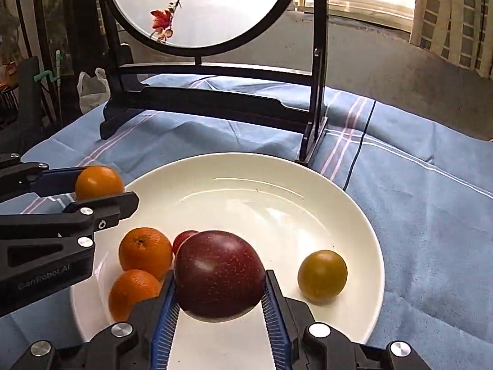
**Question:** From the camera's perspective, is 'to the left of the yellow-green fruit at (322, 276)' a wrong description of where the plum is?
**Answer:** No.

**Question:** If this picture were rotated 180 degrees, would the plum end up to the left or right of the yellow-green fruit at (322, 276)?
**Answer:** Right.

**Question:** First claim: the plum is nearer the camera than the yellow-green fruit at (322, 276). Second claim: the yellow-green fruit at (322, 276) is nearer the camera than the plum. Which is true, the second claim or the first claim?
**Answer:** The first claim.

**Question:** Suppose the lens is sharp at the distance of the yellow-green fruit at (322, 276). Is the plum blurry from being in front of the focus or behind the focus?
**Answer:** In front of the focus.

